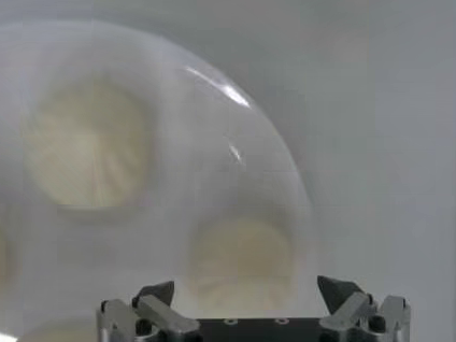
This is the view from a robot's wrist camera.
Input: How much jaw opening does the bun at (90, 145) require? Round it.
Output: 8 centimeters.
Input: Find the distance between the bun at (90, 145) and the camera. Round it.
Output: 25 centimeters.
